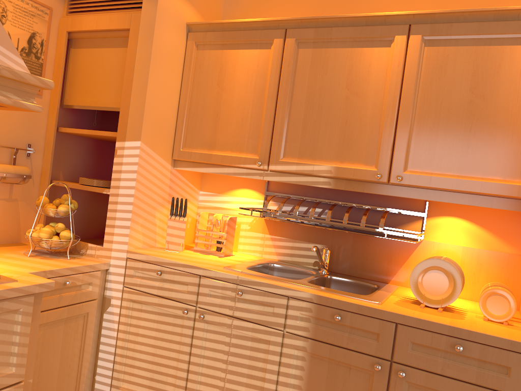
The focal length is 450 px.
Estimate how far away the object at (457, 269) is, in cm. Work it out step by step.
Opposite edges: (432, 256), (462, 289)
Physical size ≈ 19.4 cm
Size in the image = √((462 − 432)² + (289 − 256)²) = 45 px
Distance from the camera = focal length × physical size / size in the image = 450 × 19.4 / 45 = 194.0 cm
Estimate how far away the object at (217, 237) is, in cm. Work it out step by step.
Opposite edges: (221, 214), (216, 255)
Physical size ≈ 24.0 cm
Size in the image = √((221 − 216)² + (255 − 214)²) = 41 px
Distance from the camera = focal length × physical size / size in the image = 450 × 24.0 / 41 = 263.4 cm
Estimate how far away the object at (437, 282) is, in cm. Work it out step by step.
Opposite edges: (410, 282), (464, 282)
Physical size ≈ 22.6 cm
Size in the image = 464 − 410 = 54 px
Distance from the camera = focal length × physical size / size in the image = 450 × 22.6 / 54 = 188.3 cm
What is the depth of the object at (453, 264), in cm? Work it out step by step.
Opposite edges: (432, 256), (462, 289)
Physical size ≈ 19.5 cm
Size in the image = √((462 − 432)² + (289 − 256)²) = 45 px
Distance from the camera = focal length × physical size / size in the image = 450 × 19.5 / 45 = 195.0 cm
